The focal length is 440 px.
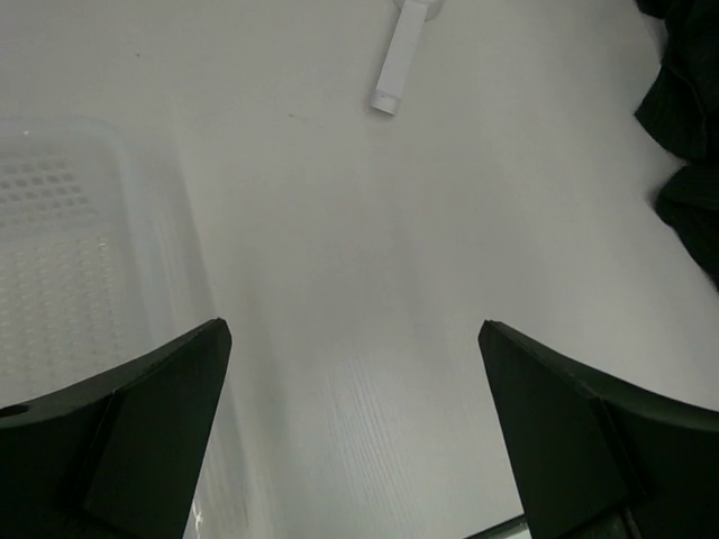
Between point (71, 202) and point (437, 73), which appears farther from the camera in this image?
point (437, 73)

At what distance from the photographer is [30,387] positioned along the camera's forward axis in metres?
0.34

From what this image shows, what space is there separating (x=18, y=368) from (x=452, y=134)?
45.9 centimetres

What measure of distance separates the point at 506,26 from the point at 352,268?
388mm

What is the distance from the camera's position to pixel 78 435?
69mm

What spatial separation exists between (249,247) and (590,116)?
0.45 meters

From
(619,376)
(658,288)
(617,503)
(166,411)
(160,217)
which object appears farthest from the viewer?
(658,288)

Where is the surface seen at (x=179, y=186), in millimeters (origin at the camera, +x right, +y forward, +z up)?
(-169, 406, 81)

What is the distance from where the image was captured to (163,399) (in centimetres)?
9.9

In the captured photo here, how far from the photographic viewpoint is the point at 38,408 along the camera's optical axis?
7.6 centimetres

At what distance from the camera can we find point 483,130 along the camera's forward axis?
1.635 feet

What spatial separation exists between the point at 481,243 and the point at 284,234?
203 millimetres

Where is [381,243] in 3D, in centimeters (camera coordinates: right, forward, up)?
(2.0, 43.4, 3.0)

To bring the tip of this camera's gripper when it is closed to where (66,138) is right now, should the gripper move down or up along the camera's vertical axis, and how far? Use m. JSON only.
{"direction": "up", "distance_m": 0.111}

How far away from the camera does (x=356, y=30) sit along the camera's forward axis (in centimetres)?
49.9

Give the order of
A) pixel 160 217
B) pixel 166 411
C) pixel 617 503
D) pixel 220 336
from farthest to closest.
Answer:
pixel 160 217, pixel 220 336, pixel 166 411, pixel 617 503

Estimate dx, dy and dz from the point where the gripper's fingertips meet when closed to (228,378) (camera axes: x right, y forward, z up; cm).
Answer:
(-11.0, 22.1, -7.0)

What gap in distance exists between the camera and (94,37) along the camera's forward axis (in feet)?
1.41

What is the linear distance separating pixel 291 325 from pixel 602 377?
32.2 cm

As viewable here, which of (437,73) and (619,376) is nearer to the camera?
(619,376)

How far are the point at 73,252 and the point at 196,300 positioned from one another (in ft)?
0.36

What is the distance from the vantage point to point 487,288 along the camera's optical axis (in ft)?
1.46

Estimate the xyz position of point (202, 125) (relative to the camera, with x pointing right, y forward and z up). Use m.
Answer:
(-0.156, 0.428, 0.146)

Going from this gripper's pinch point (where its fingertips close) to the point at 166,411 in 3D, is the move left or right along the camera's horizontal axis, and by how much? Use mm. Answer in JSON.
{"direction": "left", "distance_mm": 43}

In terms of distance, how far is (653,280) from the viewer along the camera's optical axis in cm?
49.2

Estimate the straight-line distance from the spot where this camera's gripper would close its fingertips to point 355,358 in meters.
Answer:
0.26

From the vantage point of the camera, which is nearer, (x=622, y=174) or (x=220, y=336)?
(x=220, y=336)
